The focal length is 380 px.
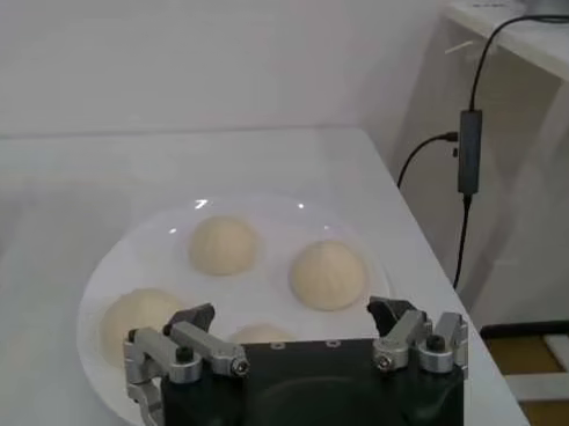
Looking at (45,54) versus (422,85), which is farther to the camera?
(422,85)

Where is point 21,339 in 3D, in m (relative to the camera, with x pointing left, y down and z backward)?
(0.263, 0.126, -0.366)

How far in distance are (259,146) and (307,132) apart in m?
0.106

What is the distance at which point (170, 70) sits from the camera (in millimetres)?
647

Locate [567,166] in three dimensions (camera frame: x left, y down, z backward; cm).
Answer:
(-46.6, -7.7, -64.1)

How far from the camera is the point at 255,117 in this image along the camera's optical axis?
71.9 centimetres

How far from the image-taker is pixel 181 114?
701 millimetres

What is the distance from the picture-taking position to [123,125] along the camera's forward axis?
0.708 metres

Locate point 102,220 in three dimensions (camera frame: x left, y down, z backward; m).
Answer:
(0.250, 0.010, -0.515)

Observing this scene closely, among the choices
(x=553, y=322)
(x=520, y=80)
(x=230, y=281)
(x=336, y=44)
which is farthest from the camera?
(x=553, y=322)

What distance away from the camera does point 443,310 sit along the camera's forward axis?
1.326 feet

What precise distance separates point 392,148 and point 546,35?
1.100 ft

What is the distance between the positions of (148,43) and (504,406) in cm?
66.8

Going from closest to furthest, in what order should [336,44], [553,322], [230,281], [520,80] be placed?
[230,281] → [520,80] → [336,44] → [553,322]

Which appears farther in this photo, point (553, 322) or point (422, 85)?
point (553, 322)

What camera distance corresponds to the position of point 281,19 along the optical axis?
1.996ft

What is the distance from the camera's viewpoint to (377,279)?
424 mm

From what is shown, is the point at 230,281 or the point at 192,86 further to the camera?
the point at 192,86

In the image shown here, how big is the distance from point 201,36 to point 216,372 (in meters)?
0.594

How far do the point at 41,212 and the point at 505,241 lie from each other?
74.7 cm

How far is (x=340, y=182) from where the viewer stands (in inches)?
23.51

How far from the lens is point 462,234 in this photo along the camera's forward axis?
59.6 centimetres

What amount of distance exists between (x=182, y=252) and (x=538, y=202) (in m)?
0.583
